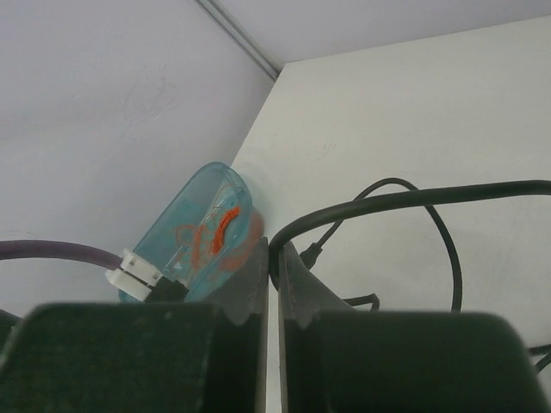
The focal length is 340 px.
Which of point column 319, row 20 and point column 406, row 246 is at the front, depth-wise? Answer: Point column 406, row 246.
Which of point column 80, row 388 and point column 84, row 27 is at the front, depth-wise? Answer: Point column 80, row 388.
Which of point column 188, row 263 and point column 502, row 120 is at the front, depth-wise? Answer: Point column 502, row 120.
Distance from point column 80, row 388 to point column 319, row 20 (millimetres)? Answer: 742 mm.
